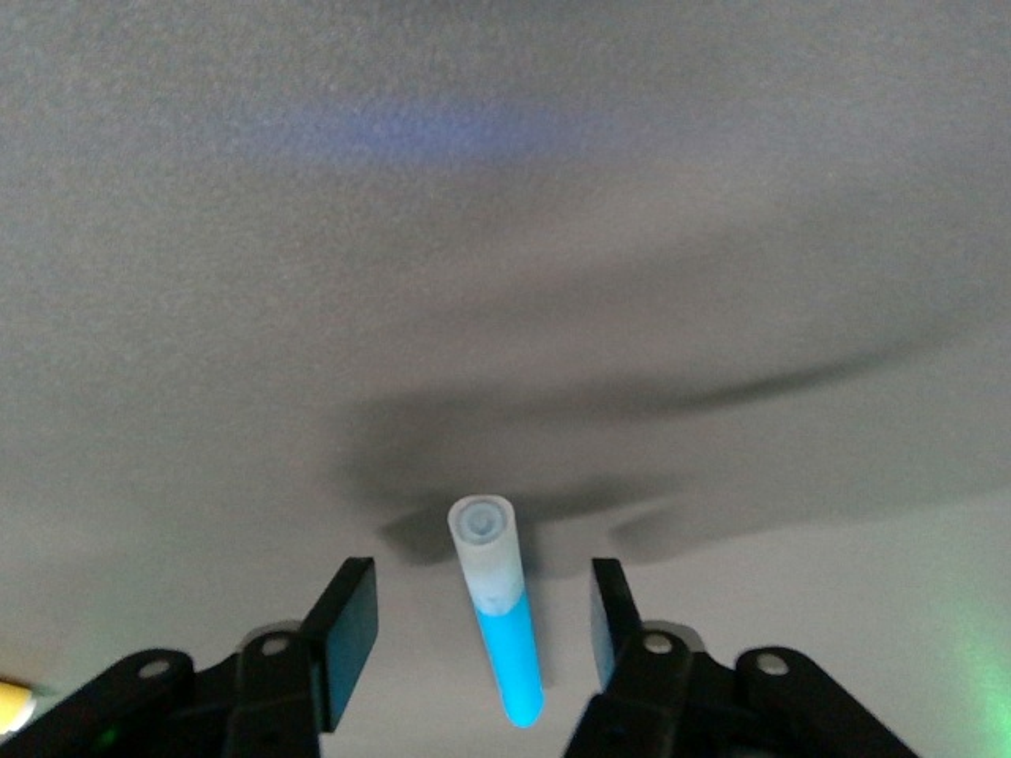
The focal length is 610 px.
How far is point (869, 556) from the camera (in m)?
0.17
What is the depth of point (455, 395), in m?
0.12
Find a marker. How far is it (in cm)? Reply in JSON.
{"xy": [499, 630], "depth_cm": 16.2}
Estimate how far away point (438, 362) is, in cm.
11.5
